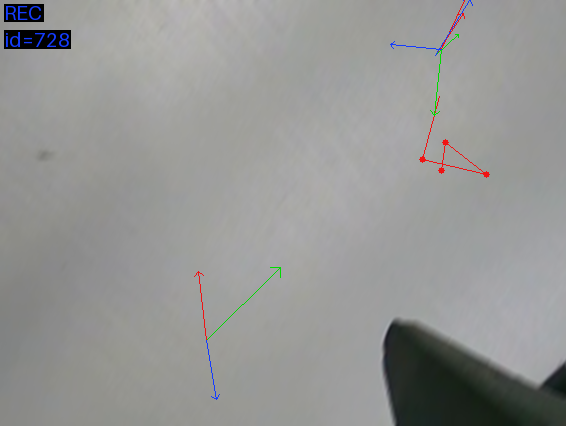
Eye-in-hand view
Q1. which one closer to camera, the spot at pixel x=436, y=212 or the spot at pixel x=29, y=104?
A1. spot at pixel x=29, y=104

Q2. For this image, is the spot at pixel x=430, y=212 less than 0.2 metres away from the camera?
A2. No

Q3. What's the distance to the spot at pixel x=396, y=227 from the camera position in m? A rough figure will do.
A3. 0.37

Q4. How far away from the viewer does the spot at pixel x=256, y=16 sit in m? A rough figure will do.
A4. 0.33

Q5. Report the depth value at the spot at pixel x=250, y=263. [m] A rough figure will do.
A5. 0.35

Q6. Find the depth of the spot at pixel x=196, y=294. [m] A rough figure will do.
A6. 0.35

